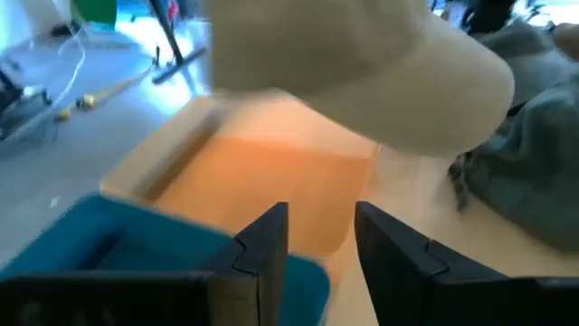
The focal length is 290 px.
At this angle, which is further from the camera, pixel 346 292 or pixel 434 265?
pixel 346 292

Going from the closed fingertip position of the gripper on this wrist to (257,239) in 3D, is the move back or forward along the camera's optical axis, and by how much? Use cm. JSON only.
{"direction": "back", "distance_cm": 3.5}

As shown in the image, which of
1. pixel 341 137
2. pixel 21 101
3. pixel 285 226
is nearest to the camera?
pixel 285 226

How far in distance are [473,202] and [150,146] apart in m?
0.357

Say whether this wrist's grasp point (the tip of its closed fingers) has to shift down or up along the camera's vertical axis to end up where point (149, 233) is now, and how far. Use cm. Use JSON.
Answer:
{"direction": "down", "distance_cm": 4.9}

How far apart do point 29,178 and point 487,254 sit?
2.506 metres

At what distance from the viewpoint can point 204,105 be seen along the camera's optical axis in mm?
404

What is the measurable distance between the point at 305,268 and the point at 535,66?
35.0 centimetres

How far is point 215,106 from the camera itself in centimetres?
41.4

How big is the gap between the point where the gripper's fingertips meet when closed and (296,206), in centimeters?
21.5

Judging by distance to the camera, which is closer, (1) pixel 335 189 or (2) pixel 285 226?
(2) pixel 285 226

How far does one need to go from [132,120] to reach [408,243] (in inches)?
100.53

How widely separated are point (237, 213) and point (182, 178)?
0.101m

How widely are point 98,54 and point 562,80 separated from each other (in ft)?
13.851

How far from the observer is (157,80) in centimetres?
272.0

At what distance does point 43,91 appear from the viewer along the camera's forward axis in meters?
2.779

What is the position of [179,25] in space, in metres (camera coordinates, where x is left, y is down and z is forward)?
(1.379, -1.717, 3.561)

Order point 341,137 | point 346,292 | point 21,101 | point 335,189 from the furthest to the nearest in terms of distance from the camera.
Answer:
point 21,101 → point 341,137 → point 335,189 → point 346,292

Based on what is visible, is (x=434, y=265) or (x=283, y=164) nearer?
(x=434, y=265)

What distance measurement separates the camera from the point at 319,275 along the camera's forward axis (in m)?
0.209

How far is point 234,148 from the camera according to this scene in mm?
409

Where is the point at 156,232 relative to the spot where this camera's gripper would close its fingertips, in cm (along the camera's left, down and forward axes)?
(14.3, 4.6, 17.7)

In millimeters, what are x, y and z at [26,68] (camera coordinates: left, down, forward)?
(3096, -1139, 3382)

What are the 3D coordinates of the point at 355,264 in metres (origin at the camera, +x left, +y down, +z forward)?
(-0.057, 0.089, 0.263)

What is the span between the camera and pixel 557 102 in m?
0.231

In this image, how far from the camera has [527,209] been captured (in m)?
0.250

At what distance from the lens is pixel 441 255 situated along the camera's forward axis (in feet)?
0.214
